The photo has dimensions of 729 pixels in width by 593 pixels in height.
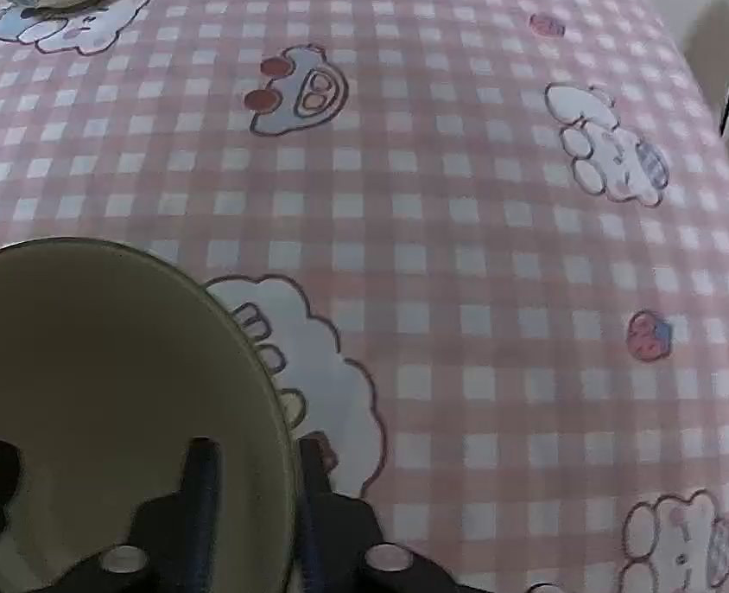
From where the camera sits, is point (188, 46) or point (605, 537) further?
point (188, 46)

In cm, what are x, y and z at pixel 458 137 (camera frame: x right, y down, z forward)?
(4.5, -7.2, 23.5)

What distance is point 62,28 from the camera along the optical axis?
0.863ft

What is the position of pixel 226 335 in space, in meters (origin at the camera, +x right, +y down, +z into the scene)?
(-0.029, 0.008, 0.111)

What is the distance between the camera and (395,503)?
16.5 centimetres

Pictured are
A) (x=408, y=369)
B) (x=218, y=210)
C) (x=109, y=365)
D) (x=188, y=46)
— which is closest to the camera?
(x=109, y=365)

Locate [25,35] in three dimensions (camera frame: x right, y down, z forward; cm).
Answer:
(-20.6, -17.3, 26.0)

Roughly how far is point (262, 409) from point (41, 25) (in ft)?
1.032

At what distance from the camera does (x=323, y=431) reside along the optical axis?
174 mm

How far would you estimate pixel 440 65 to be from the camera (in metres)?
0.257

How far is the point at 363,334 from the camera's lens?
0.622 ft

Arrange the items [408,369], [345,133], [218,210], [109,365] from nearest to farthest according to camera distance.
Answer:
[109,365] < [408,369] < [218,210] < [345,133]

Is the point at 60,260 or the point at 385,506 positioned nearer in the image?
the point at 60,260

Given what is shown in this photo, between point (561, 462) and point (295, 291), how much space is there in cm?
11.6

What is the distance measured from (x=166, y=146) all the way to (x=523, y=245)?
16.0 cm

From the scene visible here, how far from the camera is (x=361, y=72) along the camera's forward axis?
249 mm

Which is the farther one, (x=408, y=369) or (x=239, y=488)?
(x=408, y=369)

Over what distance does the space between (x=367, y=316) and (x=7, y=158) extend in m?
0.192

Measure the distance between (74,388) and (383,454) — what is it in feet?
0.328

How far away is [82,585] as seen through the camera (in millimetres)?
60

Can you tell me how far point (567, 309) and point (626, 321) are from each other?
29 millimetres

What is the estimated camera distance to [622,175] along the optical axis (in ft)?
0.774

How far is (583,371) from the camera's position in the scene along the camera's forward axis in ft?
0.628
